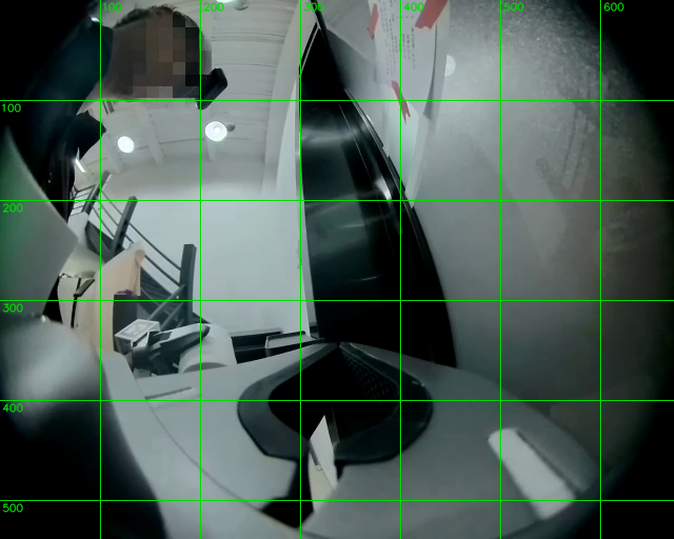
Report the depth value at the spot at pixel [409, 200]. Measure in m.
0.350 m
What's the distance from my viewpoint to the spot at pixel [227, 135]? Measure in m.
3.239 m
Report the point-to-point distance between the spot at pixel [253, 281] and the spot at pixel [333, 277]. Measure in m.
3.376 m
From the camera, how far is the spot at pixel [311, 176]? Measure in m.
0.397 m
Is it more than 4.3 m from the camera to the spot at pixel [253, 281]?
No
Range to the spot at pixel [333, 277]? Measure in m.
0.336 m
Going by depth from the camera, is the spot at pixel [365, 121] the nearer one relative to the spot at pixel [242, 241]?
Yes
